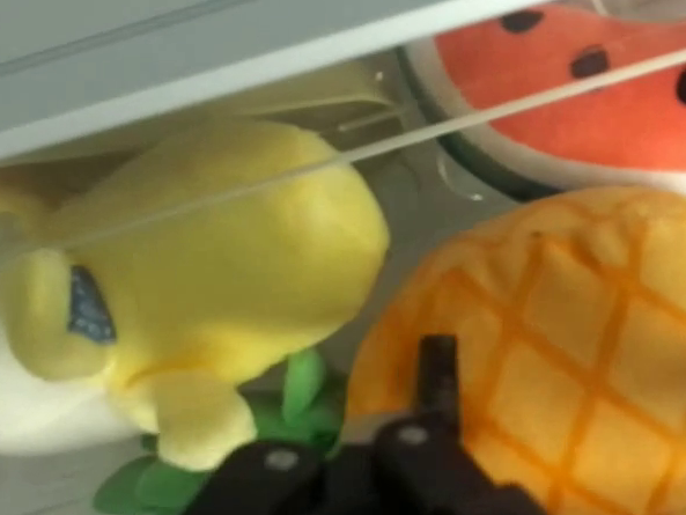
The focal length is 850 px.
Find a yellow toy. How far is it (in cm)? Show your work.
Position in the image: (191, 279)
Edges: (52, 211), (251, 377)
Size in the image = √((251 − 52)² + (377 − 211)²) = 259 px
Real size ≈ 5.7 cm
Depth = focal length × real size / size in the image = 850 × 5.7 / 259 = 18.7 cm
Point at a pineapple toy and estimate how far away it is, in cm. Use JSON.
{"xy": [603, 296], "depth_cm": 16.1}
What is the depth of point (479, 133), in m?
0.183
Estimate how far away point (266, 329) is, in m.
0.175
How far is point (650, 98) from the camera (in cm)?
18.0
